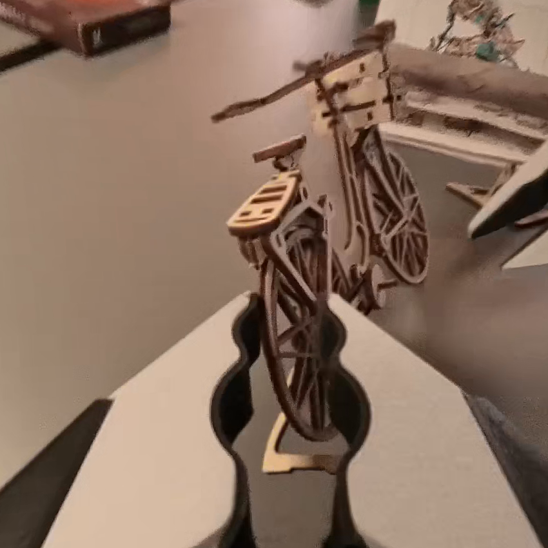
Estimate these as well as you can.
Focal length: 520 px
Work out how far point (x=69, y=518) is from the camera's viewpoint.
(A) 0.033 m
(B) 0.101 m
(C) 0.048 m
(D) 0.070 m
(D) 0.070 m
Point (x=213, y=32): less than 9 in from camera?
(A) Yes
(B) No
(B) No
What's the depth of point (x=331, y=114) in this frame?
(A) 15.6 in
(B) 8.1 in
(B) 8.1 in
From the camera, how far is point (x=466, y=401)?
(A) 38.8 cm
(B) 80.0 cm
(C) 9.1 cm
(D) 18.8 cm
(C) 9.1 cm
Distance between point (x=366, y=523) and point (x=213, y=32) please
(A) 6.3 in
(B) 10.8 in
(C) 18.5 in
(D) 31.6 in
(C) 18.5 in
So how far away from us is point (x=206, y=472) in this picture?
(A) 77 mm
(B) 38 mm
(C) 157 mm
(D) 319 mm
(A) 77 mm
